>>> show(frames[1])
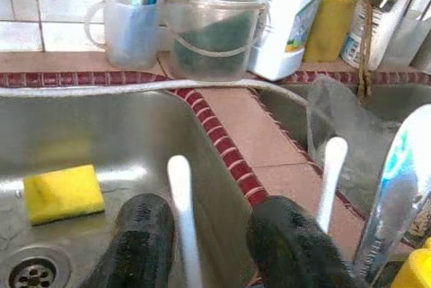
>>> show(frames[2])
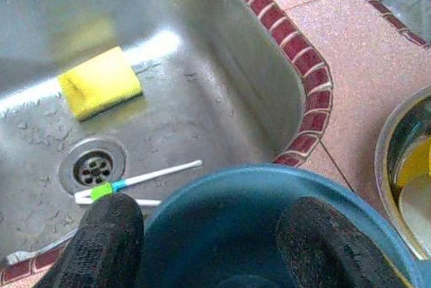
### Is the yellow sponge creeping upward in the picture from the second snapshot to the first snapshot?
no

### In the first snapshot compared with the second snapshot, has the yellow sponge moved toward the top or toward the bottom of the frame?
toward the bottom

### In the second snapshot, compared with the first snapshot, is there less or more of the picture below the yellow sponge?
more

